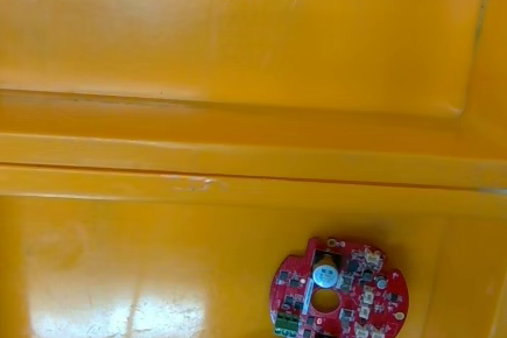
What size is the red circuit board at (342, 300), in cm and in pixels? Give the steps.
Physical size ≈ 9.0 cm
Endpoints: (275, 276), (402, 322)
Apparent size = √((402 − 275)² + (322 − 276)²) = 135 px
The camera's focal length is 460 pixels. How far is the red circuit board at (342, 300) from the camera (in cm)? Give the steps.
Distance = focal length × physical size ÷ apparent size = 460 × 9.0 ÷ 135 = 30.7 cm
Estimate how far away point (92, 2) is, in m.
0.250
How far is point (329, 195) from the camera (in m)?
0.220
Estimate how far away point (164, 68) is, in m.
0.262
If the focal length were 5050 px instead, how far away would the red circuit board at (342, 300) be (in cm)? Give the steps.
Distance = focal length × physical size ÷ apparent size = 5050 × 9.0 ÷ 135 = 336.7 cm
